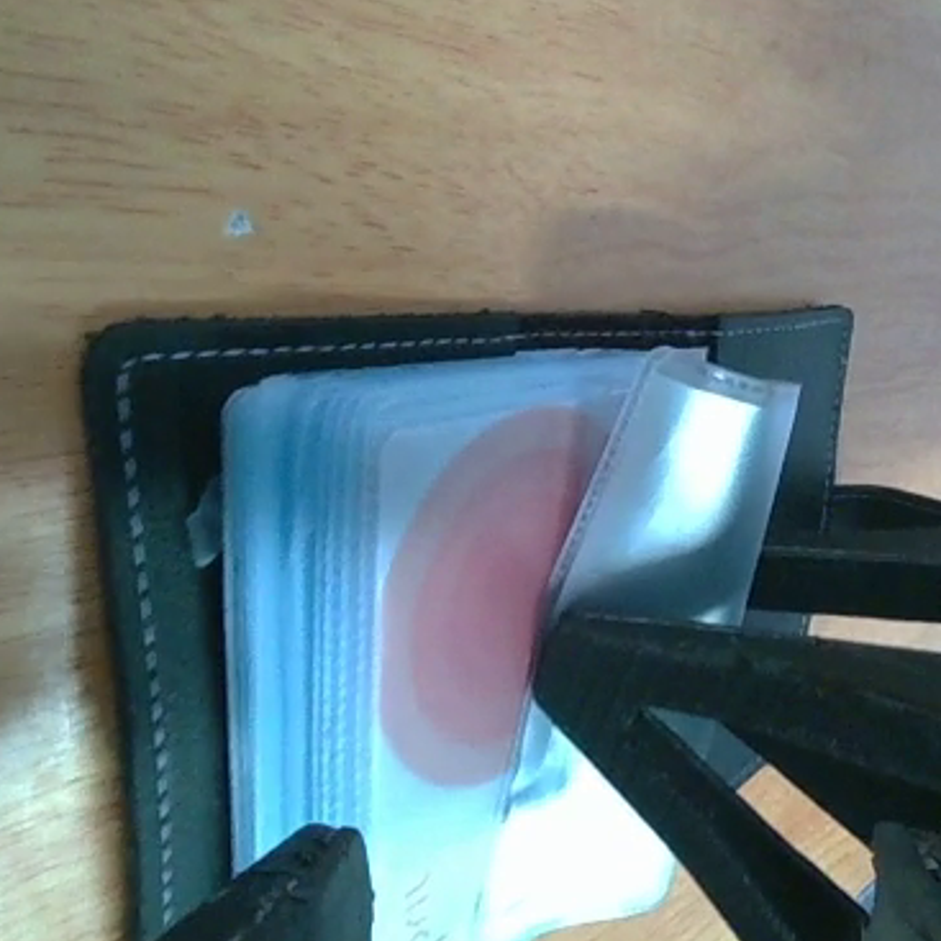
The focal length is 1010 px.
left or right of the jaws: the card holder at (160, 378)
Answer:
left
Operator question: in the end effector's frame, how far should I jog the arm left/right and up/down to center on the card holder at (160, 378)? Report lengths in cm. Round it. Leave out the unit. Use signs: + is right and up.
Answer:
(-5, 4)
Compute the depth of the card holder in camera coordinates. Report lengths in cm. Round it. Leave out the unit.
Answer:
10
